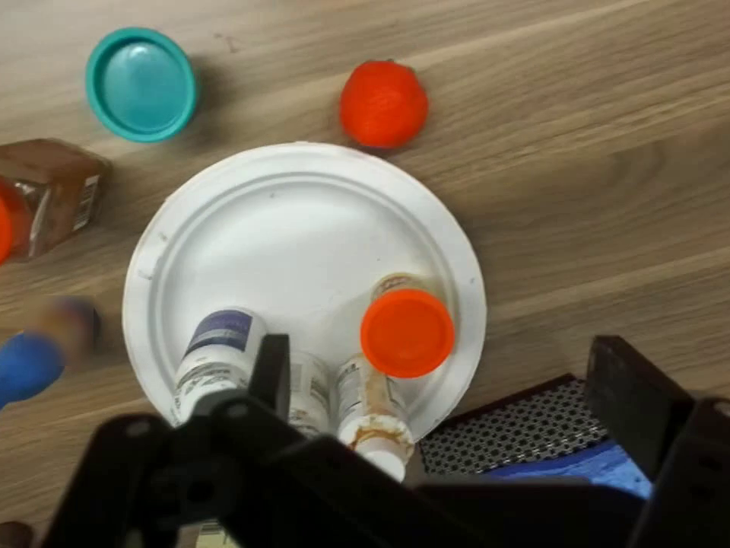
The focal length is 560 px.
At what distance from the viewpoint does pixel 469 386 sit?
0.379m

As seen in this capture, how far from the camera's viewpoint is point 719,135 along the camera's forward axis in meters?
0.335

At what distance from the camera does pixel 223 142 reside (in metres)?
0.317

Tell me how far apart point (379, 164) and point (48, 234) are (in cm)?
17.1

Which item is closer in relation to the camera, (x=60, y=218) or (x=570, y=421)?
(x=60, y=218)

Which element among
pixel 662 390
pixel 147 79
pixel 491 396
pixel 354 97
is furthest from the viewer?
pixel 491 396

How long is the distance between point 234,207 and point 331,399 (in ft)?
0.435

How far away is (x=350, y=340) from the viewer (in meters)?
0.362

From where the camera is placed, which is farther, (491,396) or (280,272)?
(491,396)

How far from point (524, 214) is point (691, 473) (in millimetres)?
263

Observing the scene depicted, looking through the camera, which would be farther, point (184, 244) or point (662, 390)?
point (184, 244)

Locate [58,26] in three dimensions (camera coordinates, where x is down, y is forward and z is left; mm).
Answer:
(-133, 292, 165)

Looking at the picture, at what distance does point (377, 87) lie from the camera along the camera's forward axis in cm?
27.5

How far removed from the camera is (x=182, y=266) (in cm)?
33.2

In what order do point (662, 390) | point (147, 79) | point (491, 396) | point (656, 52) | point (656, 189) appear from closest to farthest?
point (662, 390) < point (147, 79) < point (656, 52) < point (656, 189) < point (491, 396)

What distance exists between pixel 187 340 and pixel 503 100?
23.9cm

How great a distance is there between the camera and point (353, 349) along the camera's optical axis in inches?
14.33

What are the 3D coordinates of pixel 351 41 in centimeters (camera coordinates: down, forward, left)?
(-12.6, 30.4, 0.8)

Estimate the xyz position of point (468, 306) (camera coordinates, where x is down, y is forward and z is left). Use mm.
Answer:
(19, 337, -61)

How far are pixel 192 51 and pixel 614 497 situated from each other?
0.962ft

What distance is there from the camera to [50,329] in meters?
0.300

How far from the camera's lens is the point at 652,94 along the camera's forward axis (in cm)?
32.5

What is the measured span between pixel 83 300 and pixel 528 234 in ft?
0.915
